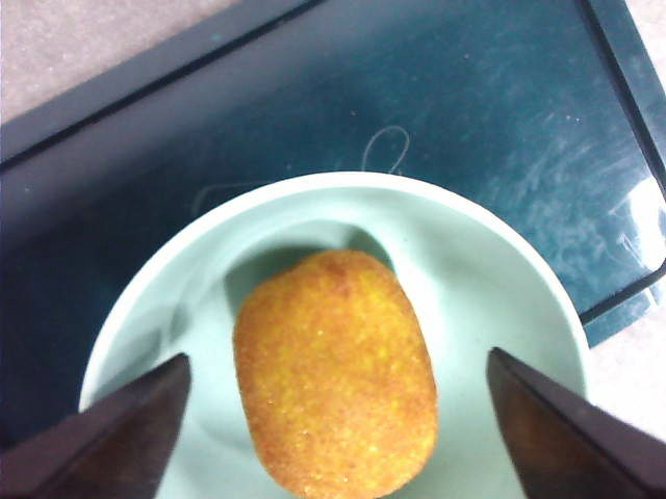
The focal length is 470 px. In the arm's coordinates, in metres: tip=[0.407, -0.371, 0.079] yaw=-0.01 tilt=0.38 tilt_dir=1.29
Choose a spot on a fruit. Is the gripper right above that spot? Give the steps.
Fruit: at (335, 372)
Where the gripper would land: (344, 363)
Gap right in the picture ≈ -0.003 m
Gap up in the picture ≈ -0.002 m
Picture right, in the arm's axes = (cos(yaw), sin(yaw)) = (cos(-0.01), sin(-0.01)) = (1.000, -0.010)
Picture up, in the arm's axes = (-sin(yaw), cos(yaw)) = (0.010, 1.000)
Move = gap right * picture right + gap up * picture up = -0.003 * (1.000, -0.010) + (-0.002) * (0.010, 1.000) = (-0.003, -0.002) m
New position = tip + move = (0.407, -0.371) + (-0.003, -0.002) = (0.404, -0.373) m
Distance to move = sqrt((-0.003)^2 + (-0.002)^2) = 0.004 m
Lined up (within 0.02 m)? 0.004 < 0.02, so yes
